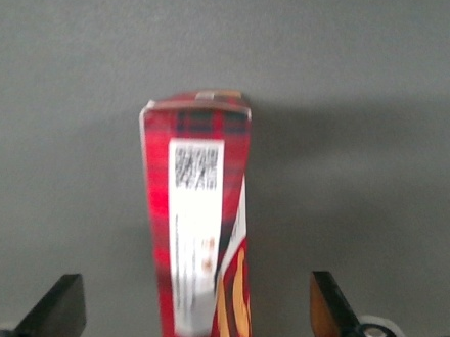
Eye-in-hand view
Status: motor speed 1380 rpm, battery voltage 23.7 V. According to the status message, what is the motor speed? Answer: 1380 rpm
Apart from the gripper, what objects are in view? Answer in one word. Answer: Box
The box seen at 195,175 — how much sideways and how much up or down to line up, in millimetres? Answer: 2 mm to the right, 46 mm up
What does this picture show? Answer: A tall red plaid box with a white label on its side rests against a plain grey surface, with dark gripper fingers at the lower edges of the view.
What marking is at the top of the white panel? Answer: A square black-and-white code that looks like a QR code is printed there.
